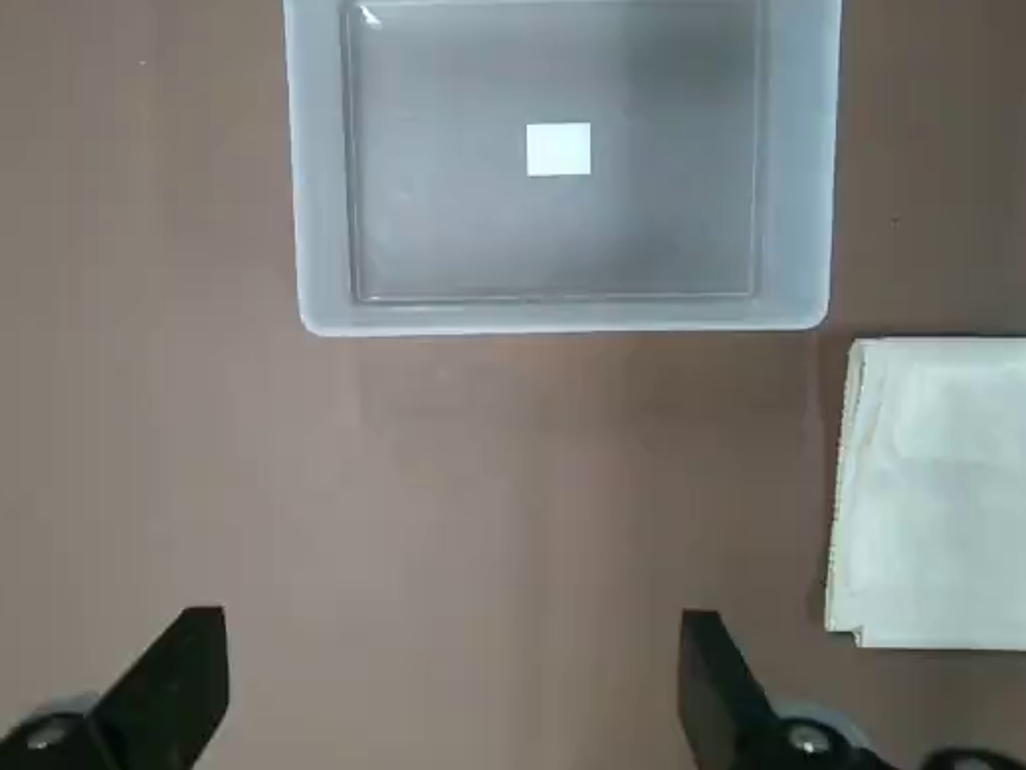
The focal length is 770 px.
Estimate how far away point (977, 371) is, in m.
0.556
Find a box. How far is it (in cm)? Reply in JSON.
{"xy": [319, 125], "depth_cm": 49.4}
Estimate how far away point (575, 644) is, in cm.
60.4
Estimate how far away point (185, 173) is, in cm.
55.8
